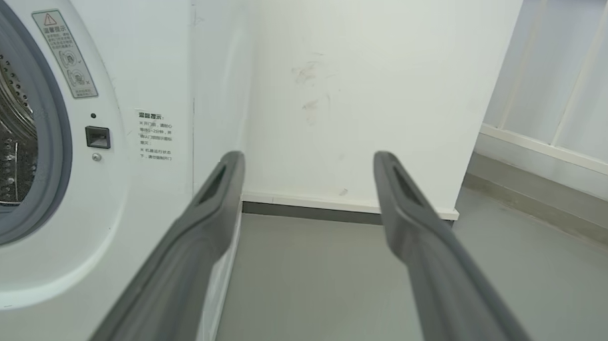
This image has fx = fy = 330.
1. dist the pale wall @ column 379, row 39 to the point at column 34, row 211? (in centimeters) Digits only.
81
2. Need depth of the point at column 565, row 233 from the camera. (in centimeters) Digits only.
119
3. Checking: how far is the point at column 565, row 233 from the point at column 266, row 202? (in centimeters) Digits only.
108
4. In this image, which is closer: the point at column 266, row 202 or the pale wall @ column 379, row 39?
pale wall @ column 379, row 39
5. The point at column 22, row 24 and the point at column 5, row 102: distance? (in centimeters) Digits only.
57
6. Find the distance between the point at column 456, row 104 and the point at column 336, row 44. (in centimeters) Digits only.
39
